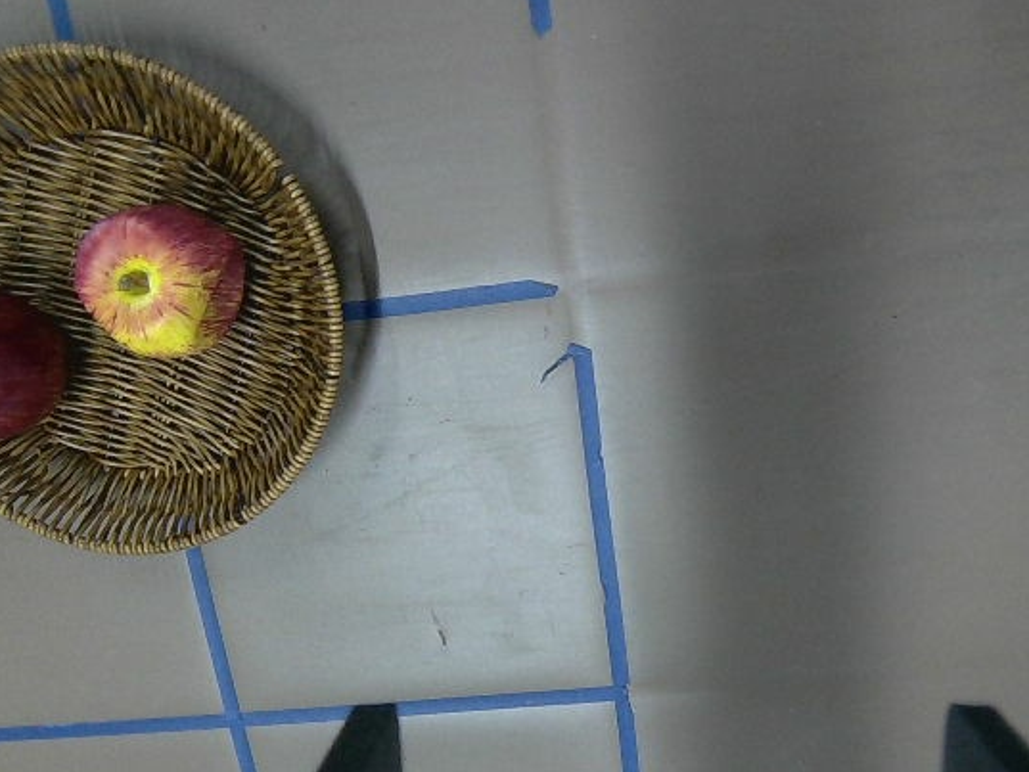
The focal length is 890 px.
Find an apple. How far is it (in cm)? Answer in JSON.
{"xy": [160, 271], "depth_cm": 39.8}
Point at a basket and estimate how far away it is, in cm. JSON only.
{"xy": [160, 456], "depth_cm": 49.1}
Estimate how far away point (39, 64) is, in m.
0.410
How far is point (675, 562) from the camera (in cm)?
49.1
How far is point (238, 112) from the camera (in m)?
0.445
